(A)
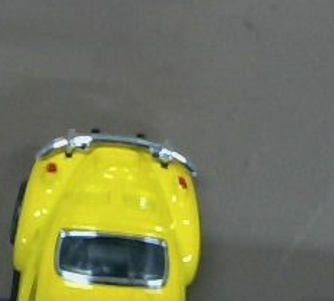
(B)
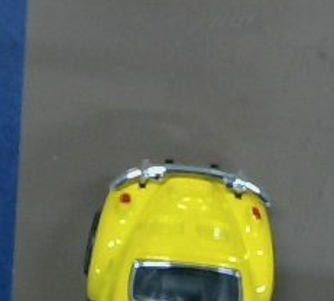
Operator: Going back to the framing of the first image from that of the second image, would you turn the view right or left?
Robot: Right.
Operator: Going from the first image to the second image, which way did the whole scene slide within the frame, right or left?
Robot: Right.
